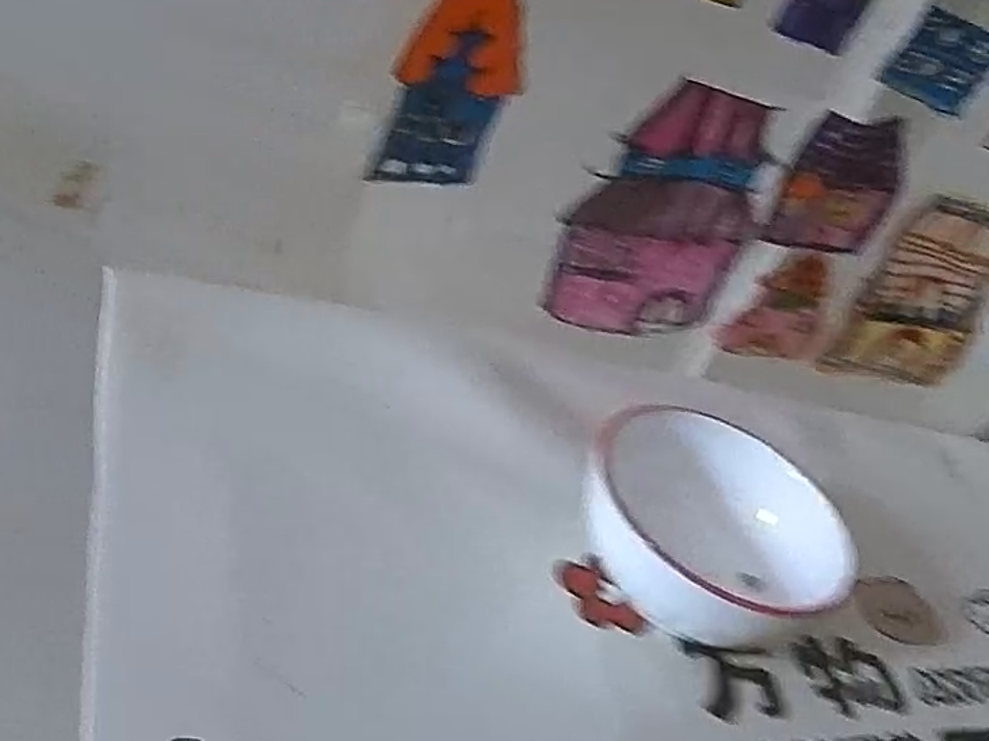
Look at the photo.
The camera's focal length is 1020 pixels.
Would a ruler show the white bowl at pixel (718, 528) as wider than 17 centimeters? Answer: no
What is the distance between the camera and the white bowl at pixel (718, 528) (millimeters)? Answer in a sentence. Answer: The white bowl at pixel (718, 528) appears at a camera distance of 336 millimeters.
